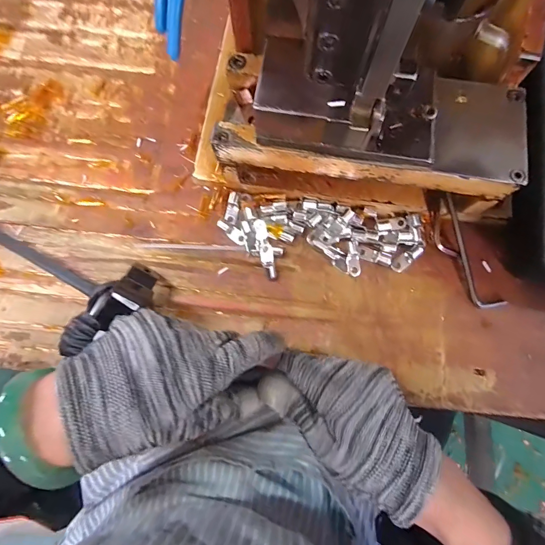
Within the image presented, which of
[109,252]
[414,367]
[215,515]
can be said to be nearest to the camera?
[215,515]

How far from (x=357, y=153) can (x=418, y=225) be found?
11.6cm

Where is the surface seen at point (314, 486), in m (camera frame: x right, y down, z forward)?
(0.046, 0.229, 0.376)

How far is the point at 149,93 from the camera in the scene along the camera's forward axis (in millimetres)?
361

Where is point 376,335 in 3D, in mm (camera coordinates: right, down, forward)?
(94, 56, 305)

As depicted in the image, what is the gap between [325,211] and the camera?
319 millimetres

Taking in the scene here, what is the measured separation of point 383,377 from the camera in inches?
9.20

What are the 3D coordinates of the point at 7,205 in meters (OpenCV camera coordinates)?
(-0.263, -0.068, 0.340)

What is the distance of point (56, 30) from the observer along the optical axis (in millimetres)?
374

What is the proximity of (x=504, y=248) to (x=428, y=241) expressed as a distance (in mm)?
72

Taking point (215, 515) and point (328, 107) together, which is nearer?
point (328, 107)

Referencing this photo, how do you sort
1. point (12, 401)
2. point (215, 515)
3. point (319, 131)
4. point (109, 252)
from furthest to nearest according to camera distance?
point (109, 252) > point (215, 515) > point (319, 131) > point (12, 401)

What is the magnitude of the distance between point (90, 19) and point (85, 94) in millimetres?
99

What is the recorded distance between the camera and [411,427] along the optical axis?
0.218 meters

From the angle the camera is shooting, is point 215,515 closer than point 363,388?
No

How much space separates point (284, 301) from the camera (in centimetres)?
31.5

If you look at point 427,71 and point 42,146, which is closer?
point 427,71

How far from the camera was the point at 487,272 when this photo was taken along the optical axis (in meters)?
0.314

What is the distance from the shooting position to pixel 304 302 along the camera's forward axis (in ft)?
1.032

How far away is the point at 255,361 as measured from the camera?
20.9cm

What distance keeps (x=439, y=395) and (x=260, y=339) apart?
187 mm

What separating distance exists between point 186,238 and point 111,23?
10.75 inches

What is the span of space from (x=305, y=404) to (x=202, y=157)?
9.46 inches
